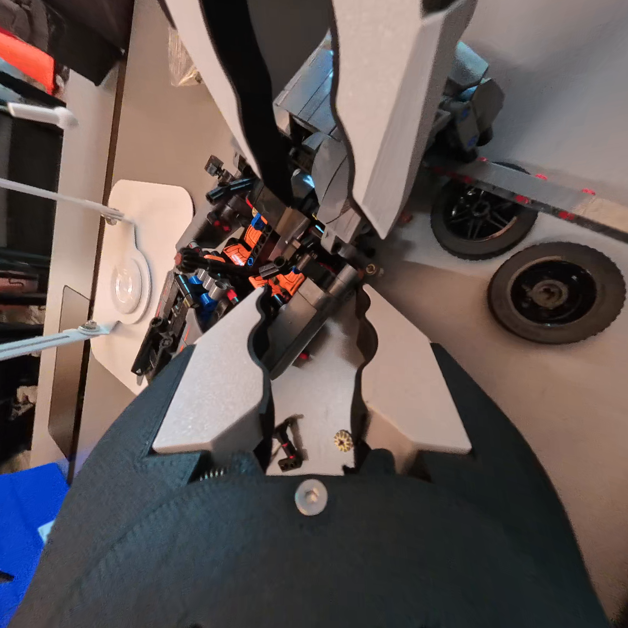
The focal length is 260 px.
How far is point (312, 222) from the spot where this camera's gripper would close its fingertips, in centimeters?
3.6

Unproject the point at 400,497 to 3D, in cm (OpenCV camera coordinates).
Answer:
(1.6, 3.4, 4.9)

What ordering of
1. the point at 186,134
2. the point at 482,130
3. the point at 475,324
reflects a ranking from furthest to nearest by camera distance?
the point at 186,134, the point at 475,324, the point at 482,130

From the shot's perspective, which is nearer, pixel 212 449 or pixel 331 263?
pixel 212 449

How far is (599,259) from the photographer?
0.101 metres

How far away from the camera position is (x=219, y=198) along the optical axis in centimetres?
15.8

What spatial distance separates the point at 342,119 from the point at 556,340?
0.117 metres

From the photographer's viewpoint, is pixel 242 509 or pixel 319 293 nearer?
pixel 242 509

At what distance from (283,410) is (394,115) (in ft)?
0.603

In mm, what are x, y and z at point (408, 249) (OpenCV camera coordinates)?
(54, -37, 151)

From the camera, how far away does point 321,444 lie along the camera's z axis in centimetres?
18.0

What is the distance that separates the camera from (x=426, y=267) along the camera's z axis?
0.146 m

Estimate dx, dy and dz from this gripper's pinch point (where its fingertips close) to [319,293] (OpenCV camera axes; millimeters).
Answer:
(2, 6, -30)

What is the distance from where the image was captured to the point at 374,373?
8.0 centimetres

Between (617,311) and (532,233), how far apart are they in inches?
1.77

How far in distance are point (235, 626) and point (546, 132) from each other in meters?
0.191

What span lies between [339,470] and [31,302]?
80.13 inches

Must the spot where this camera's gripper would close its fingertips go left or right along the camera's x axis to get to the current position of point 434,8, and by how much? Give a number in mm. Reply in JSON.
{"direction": "right", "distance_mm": 20}

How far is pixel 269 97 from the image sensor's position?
9.4 cm

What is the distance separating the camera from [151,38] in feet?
0.920

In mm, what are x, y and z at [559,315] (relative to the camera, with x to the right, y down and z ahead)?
(104, 1, 112)

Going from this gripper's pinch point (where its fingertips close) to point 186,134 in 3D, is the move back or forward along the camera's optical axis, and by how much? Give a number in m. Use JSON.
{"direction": "forward", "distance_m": 0.100}

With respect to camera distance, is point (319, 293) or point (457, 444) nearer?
point (457, 444)

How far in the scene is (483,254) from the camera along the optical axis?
0.122m

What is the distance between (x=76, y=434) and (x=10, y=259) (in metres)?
0.869

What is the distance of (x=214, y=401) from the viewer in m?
0.072

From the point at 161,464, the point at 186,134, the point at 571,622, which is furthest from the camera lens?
the point at 186,134
